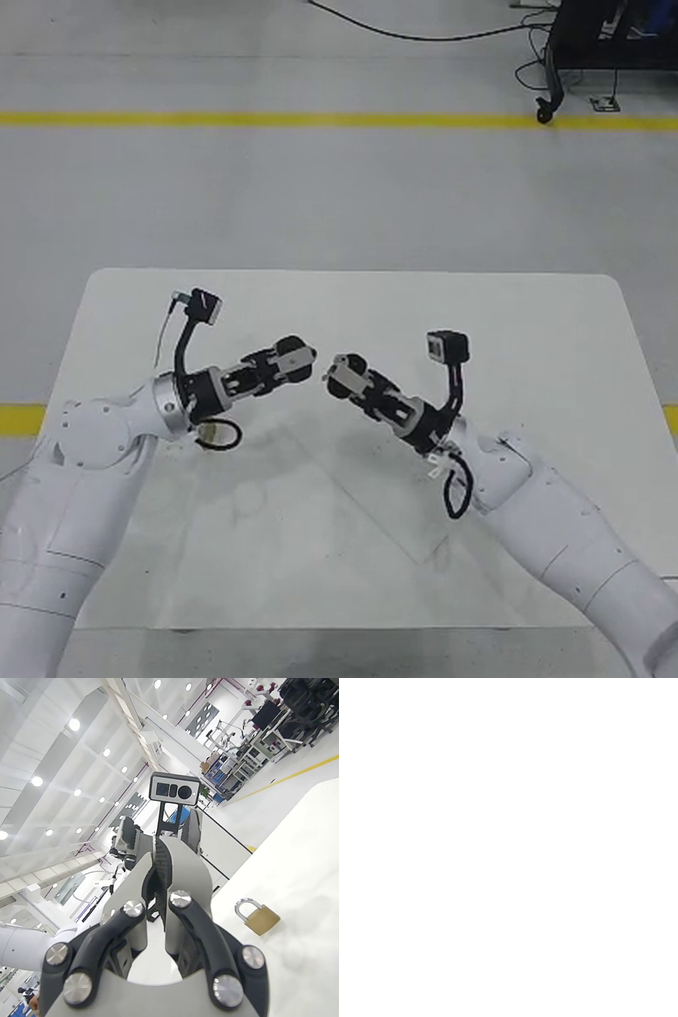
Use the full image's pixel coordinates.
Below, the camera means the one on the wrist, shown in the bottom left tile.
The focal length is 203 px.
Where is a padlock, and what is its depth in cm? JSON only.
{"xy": [257, 917], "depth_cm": 30.5}
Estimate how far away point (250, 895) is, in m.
0.42
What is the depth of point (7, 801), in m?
3.71
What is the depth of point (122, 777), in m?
6.10
